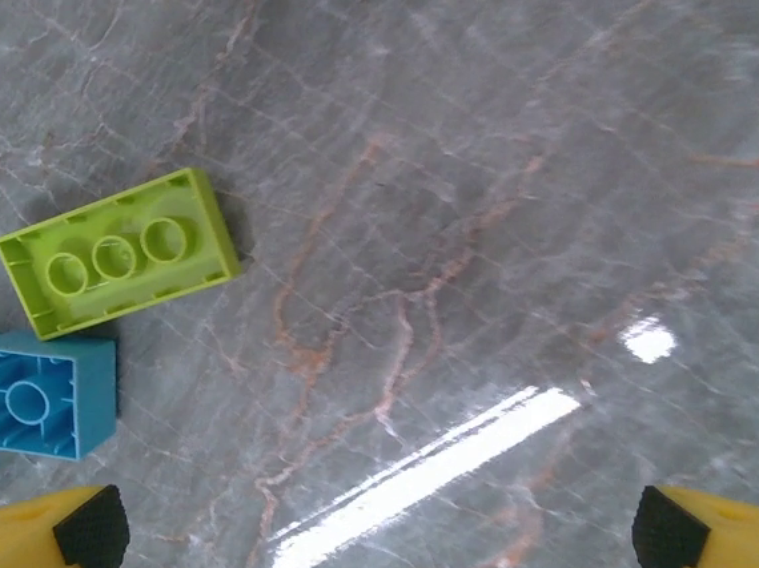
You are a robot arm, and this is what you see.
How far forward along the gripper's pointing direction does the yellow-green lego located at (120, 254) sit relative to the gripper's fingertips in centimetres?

7.4 cm

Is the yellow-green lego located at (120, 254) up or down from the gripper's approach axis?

up

